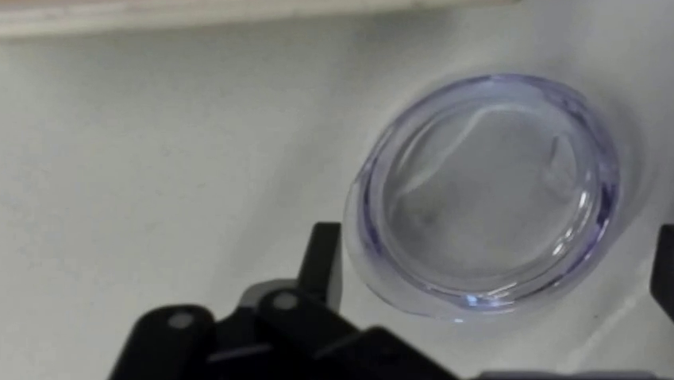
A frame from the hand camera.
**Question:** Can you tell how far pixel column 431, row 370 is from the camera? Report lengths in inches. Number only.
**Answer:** 3.5

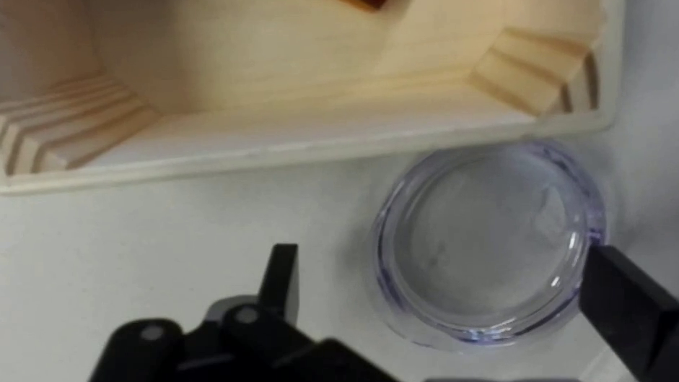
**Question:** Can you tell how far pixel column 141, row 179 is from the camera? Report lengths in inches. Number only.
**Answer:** 4.4

